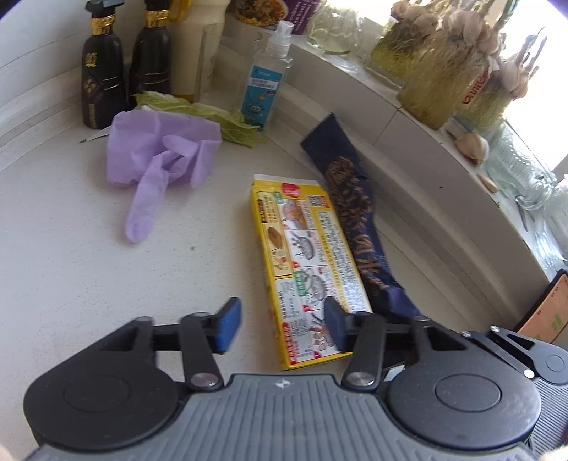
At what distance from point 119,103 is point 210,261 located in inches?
7.06

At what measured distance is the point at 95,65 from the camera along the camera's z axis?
5.93 inches

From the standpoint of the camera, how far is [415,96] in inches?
7.97

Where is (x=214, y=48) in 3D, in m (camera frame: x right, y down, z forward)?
(-0.062, -0.184, 0.200)

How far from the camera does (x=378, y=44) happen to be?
0.683 ft

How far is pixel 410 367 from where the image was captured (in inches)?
2.37

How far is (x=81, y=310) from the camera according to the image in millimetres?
120

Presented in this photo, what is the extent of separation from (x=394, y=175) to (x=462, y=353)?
0.709ft

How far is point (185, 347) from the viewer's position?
2.92 inches

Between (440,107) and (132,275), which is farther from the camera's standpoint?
(440,107)

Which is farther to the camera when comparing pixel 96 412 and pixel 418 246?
pixel 418 246

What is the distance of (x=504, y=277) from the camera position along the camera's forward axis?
0.212m

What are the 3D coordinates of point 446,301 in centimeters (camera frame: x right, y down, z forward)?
(17.8, 6.5, 24.1)

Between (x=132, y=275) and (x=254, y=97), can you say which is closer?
(x=132, y=275)

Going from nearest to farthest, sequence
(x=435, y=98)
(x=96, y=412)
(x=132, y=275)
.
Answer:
(x=96, y=412) → (x=132, y=275) → (x=435, y=98)

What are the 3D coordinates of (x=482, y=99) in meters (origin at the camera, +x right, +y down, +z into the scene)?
(0.236, -0.165, 0.209)

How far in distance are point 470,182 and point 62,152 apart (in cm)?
37.4

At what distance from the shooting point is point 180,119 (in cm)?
17.1

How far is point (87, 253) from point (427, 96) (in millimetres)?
306

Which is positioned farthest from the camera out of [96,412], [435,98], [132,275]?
[435,98]

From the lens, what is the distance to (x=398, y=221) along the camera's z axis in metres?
0.257

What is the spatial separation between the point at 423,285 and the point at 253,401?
242mm

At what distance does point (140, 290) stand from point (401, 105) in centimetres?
26.5
